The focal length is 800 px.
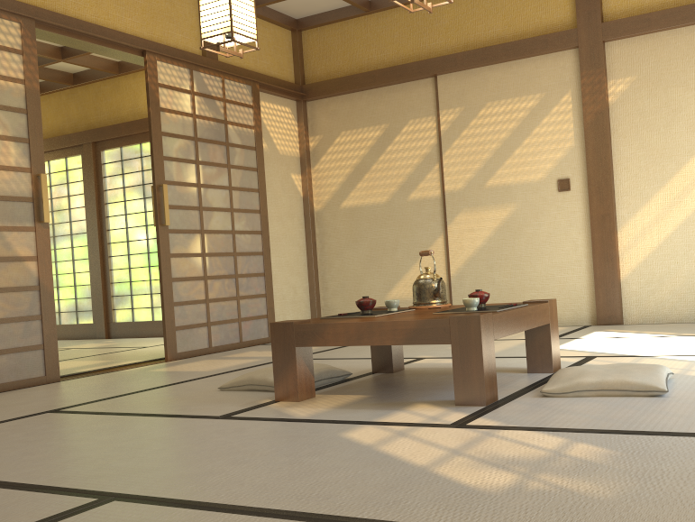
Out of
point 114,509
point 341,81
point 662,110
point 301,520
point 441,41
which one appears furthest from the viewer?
point 341,81

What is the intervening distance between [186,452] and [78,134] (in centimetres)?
740

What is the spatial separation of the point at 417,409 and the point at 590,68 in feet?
13.5

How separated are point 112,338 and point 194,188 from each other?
3558mm

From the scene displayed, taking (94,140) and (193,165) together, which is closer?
(193,165)

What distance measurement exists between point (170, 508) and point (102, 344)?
650 centimetres

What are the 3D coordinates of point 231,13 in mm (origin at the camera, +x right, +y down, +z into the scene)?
(-611, -1302, 4276)

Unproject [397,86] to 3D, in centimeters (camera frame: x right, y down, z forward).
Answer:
(46, -158, 724)

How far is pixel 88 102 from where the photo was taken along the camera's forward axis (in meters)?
9.26

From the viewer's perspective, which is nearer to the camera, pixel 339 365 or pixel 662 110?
pixel 339 365

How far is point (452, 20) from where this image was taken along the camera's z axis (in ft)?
22.7

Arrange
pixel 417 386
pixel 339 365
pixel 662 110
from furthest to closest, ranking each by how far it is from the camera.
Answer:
pixel 662 110 > pixel 339 365 > pixel 417 386

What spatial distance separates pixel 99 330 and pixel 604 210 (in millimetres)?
5804

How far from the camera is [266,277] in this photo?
693 cm

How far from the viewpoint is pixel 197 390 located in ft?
13.5

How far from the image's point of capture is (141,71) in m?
8.84

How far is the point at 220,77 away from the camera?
659cm

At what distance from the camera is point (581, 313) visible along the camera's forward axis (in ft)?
20.9

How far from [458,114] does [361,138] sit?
99 cm

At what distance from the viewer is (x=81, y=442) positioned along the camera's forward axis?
293 cm

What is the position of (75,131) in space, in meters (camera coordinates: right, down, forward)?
(-3.13, -1.49, 9.40)

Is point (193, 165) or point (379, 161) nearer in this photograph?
point (193, 165)

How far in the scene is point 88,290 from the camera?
9.38 m
